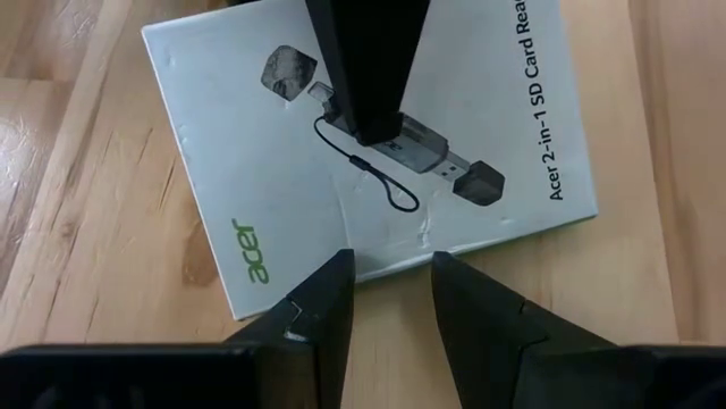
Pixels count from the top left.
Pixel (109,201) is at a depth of 11 cm.
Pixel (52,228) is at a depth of 11 cm.
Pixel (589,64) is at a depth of 12 cm.
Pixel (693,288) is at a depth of 10 cm.
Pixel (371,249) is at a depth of 10 cm.
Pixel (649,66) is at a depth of 12 cm.
